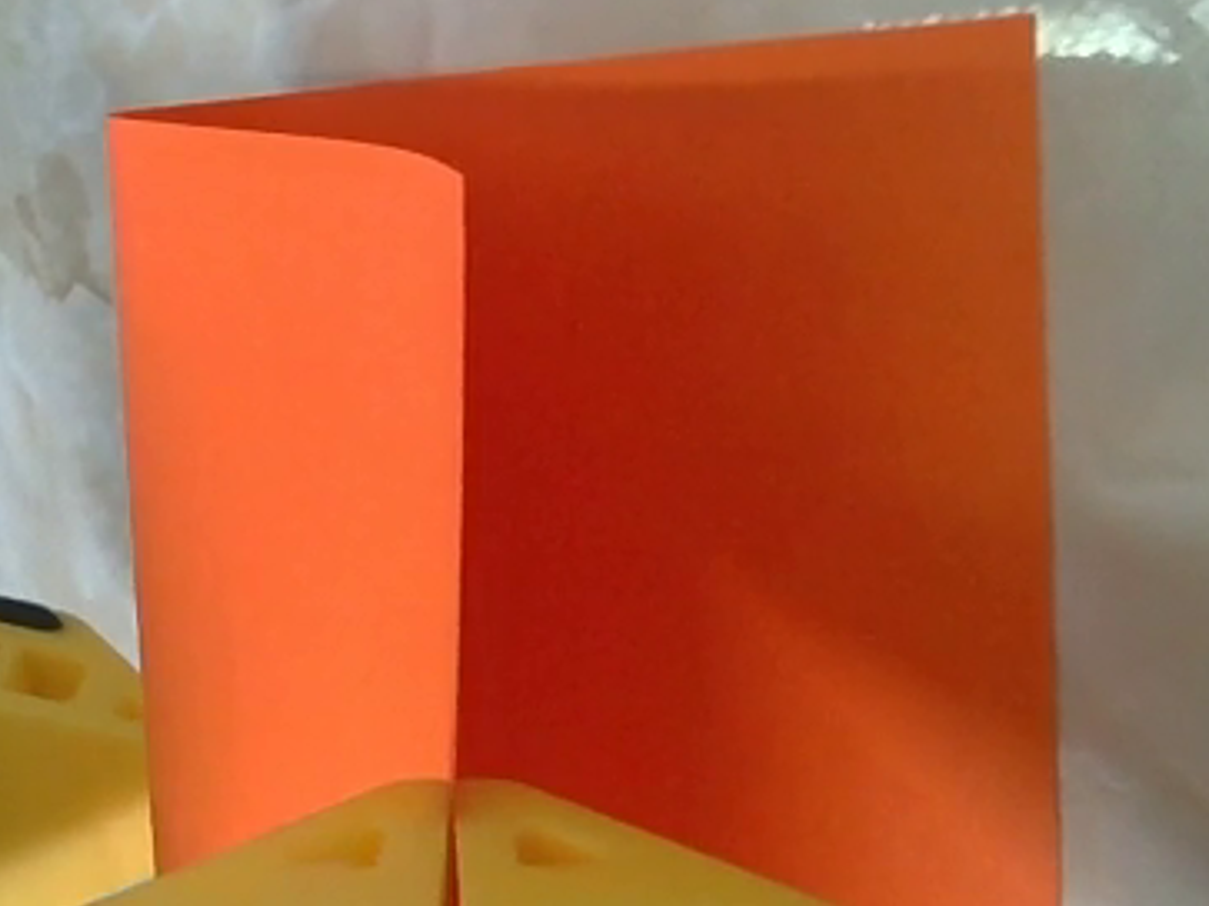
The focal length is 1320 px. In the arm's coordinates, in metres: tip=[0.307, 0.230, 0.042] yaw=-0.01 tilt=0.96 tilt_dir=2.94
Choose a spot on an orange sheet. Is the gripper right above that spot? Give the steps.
Orange sheet: at (587, 414)
Going straight down, the gripper lands at: (728, 715)
Gap right in the image ≈ -0.018 m
Gap up in the image ≈ 0.021 m
Image right, in the arm's axes = (cos(yaw), sin(yaw)) = (cos(-0.01), sin(-0.01)) = (1.000, -0.010)
Image up, in the arm's axes = (-sin(yaw), cos(yaw)) = (0.010, 1.000)
Move = gap right · image right + gap up · image up = -0.018 · (1.000, -0.010) + 0.021 · (0.010, 1.000) = (-0.018, 0.021) m
Target = tip + move = (0.307, 0.230) + (-0.018, 0.021) = (0.289, 0.251) m
Distance to move = √((-0.018)² + 0.021²) = 0.028 m
Lined up (within 0.02 m)? 0.028 ≥ 0.02, so no
